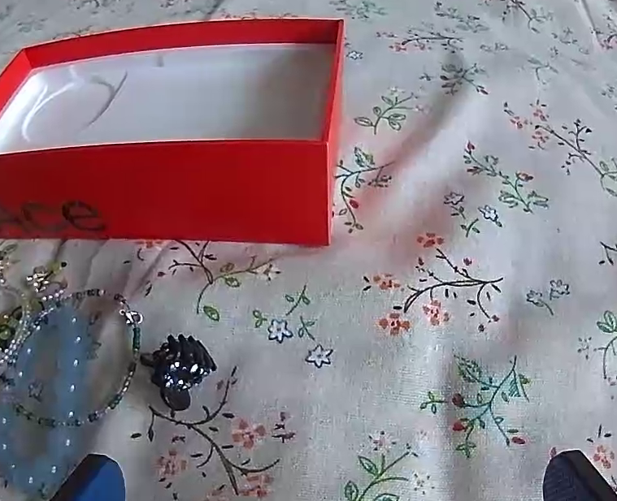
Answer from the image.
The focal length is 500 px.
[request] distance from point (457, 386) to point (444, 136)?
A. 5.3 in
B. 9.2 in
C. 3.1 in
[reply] A
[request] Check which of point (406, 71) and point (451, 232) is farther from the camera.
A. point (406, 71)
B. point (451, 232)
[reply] A
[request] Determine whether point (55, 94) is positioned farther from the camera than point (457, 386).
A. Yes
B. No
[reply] A
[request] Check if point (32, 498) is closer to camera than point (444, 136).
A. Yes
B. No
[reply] A
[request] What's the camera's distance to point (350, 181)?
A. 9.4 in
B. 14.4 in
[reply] A
